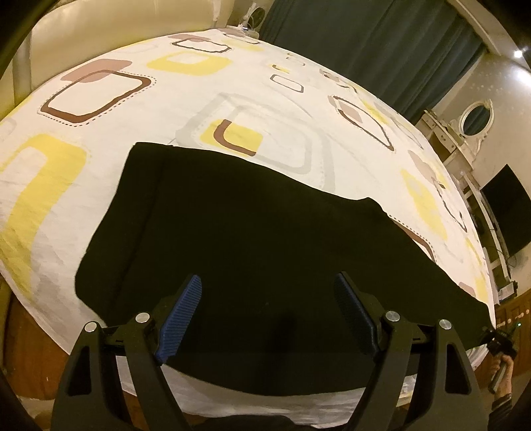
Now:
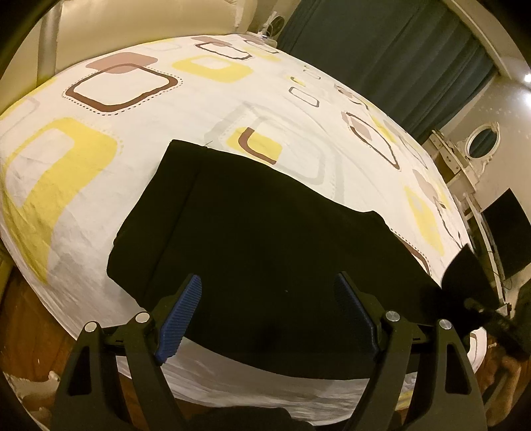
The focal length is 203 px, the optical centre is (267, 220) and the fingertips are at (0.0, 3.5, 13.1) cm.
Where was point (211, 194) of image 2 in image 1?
[176, 196]
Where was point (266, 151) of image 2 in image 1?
[244, 142]
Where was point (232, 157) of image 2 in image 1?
[200, 154]
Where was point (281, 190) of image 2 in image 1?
[259, 184]
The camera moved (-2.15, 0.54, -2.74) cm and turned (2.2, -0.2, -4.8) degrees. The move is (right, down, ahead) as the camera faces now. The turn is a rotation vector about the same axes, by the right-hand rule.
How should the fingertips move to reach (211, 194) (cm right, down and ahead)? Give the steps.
Match in image 1: (176, 196)
Lens distortion: too large to triangulate
Depth by eye ≈ 18.3 cm
Right of the camera ≈ -5.1 cm
Down from the camera ≈ -2.5 cm
From the fingertips = (right, down, depth) - fingertips = (-5.1, -2.5, 18.3) - (0.0, 3.5, 13.1) = (-5.1, -6.0, 5.2) cm
Between the fingers? no
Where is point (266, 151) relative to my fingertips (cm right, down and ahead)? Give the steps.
Match in image 1: (244, 142)
Lens distortion: small
Corrected for the turn = (244, 142) rotated by (-2.2, 0.2, 4.8) degrees = (251, 149)
Parallax in x = 251 - 266 = -15 px
Pixels from centre = 251 - 267 = -16 px
Depth = (focal length * move right - pixels from centre * move ahead) / parallax = (203 * (-2.15) - (-16) * (-2.74)) / (-15) = (-436.45 - 43.84) / (-15) = -480.29 / (-15) = 32.0 cm
Right of the camera ≈ -0.1 cm
Down from the camera ≈ -11.5 cm
From the fingertips = (right, down, depth) - fingertips = (-0.1, -11.5, 32.0) - (0.0, 3.5, 13.1) = (-0.1, -15.0, 18.9) cm
Between the fingers? no
